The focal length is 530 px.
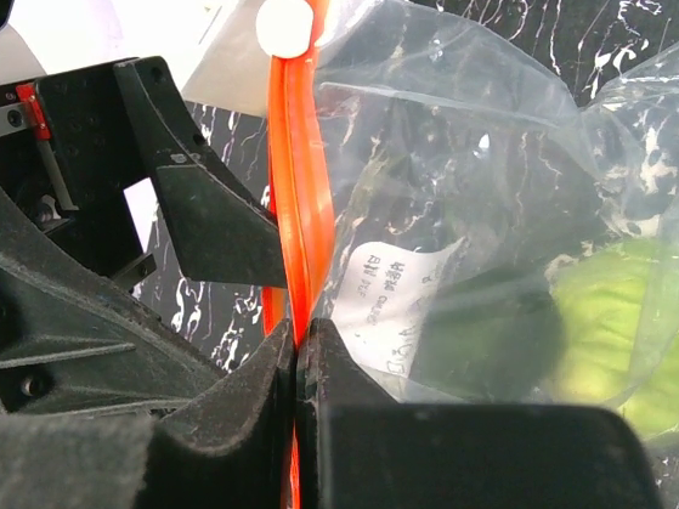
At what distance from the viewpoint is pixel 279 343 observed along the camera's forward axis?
0.404 feet

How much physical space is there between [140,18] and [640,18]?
1.444 ft

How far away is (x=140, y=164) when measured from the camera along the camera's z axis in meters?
0.226

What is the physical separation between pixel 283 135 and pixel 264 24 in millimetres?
32

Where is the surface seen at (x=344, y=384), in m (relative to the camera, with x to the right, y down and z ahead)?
(0.001, 0.024, 0.096)

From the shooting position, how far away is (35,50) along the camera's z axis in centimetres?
63.4

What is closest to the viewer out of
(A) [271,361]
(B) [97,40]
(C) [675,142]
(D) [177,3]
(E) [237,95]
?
(A) [271,361]

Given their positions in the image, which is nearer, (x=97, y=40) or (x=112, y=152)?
(x=112, y=152)

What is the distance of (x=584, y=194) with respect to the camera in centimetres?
33.0

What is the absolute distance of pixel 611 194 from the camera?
0.321 metres

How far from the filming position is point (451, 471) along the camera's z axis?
33 millimetres

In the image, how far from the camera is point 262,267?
22.0cm

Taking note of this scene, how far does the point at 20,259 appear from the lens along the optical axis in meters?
0.146

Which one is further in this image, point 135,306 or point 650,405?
point 650,405

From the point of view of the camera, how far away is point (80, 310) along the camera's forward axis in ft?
0.516

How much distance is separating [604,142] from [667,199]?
0.051 metres

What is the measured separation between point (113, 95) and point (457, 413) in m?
0.217

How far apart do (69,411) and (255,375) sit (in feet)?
0.346

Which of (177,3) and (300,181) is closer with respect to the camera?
(300,181)

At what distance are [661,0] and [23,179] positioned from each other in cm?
35.5

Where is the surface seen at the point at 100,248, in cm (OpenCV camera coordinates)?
(-9.9, -0.2, 21.5)

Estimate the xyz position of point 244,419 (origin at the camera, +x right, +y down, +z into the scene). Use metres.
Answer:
(-0.014, 0.025, 0.079)

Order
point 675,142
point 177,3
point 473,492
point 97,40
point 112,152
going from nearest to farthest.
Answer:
point 473,492 → point 112,152 → point 675,142 → point 177,3 → point 97,40
